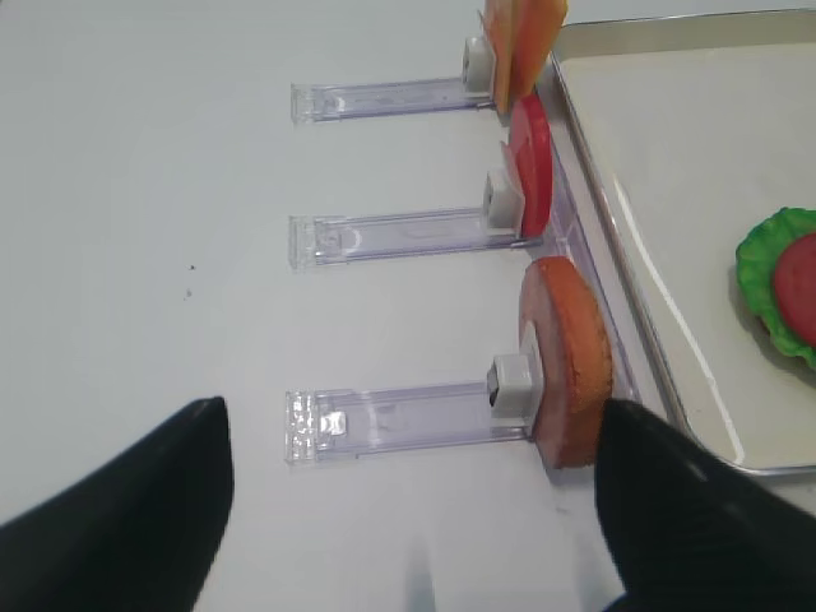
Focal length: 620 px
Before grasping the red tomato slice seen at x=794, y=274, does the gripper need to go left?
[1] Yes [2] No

2

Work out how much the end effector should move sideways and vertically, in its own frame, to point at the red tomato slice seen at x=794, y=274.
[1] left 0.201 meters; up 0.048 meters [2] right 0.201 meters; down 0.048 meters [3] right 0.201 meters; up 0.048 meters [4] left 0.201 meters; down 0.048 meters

2

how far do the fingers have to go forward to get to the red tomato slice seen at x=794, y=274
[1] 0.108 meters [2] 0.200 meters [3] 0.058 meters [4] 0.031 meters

2

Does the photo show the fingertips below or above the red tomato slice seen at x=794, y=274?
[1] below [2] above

1

